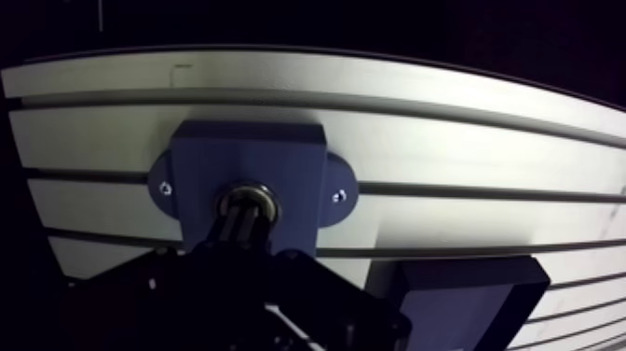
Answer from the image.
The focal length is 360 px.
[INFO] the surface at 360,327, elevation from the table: 11.5 cm
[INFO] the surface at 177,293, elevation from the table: 10.5 cm
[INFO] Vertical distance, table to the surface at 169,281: 9.9 cm
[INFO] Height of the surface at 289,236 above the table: 2.4 cm
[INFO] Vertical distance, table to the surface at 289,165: 2.4 cm
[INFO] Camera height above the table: 17.7 cm
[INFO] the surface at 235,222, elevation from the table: 4.7 cm
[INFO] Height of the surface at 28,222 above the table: 0.0 cm
